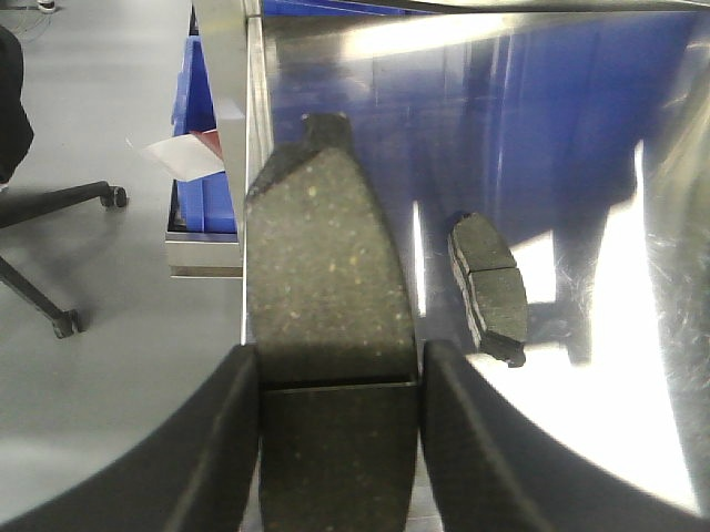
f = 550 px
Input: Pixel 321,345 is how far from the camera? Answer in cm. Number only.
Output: 11.2
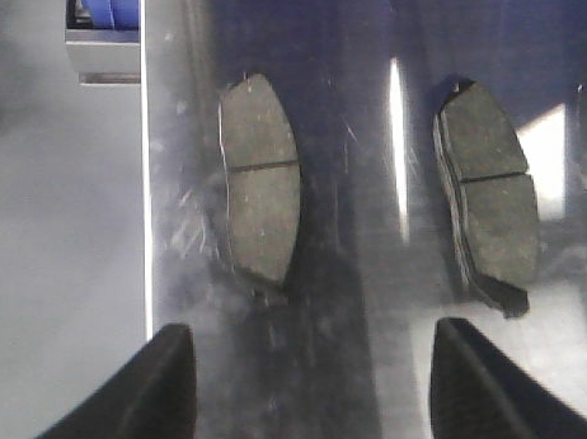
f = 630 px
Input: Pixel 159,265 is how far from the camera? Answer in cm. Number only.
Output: 28.2
